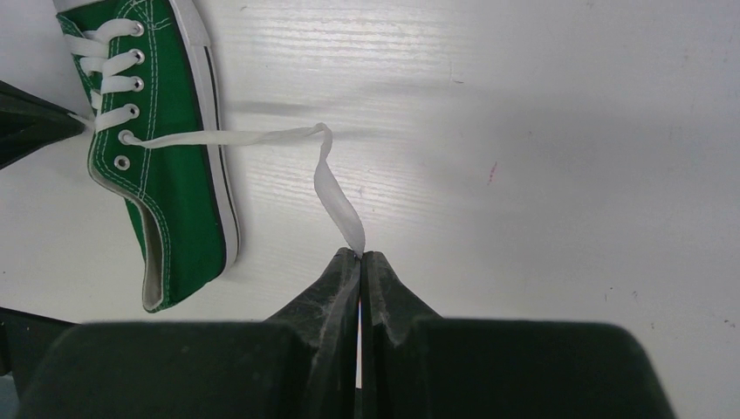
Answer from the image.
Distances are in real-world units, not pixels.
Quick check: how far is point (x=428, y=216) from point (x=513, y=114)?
around 9.2 centimetres

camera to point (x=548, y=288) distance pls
around 28.1 centimetres

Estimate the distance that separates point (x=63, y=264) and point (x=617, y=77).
around 48.8 centimetres

